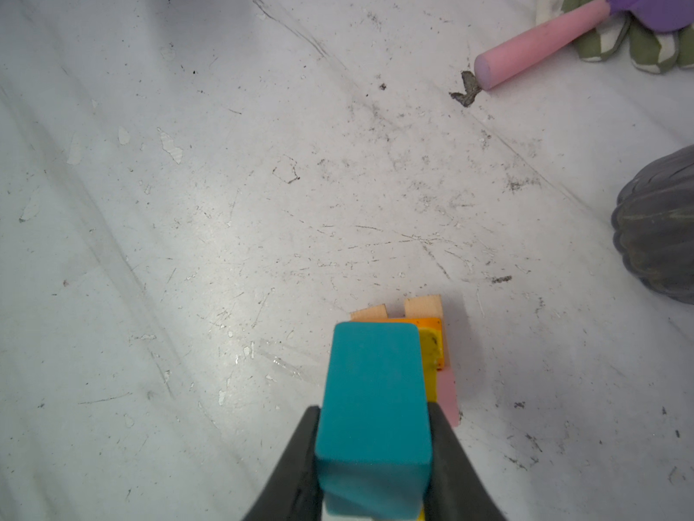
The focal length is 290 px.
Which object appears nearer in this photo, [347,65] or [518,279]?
[518,279]

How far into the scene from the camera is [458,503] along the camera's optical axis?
0.058m

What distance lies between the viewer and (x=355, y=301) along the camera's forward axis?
0.229 m

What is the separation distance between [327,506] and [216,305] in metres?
0.189

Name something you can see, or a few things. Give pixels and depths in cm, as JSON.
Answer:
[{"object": "teal block", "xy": [376, 396], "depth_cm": 8.5}]

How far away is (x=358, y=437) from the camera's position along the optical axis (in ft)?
0.254

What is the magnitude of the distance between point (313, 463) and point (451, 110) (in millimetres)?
254

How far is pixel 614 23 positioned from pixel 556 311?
218 millimetres

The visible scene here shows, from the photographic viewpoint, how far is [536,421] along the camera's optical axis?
0.200 meters

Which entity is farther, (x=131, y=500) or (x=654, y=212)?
(x=131, y=500)

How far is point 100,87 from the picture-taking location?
0.948 ft

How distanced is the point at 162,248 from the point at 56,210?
107 mm

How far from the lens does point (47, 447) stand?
9.68 inches

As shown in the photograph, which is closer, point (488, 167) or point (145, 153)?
point (488, 167)

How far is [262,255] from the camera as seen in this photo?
0.802ft

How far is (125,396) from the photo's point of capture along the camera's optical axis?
0.243m

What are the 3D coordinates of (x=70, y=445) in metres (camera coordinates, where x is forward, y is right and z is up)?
(0.244, -0.209, -0.132)

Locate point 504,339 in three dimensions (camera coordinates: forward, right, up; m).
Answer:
(0.210, 0.117, -0.054)
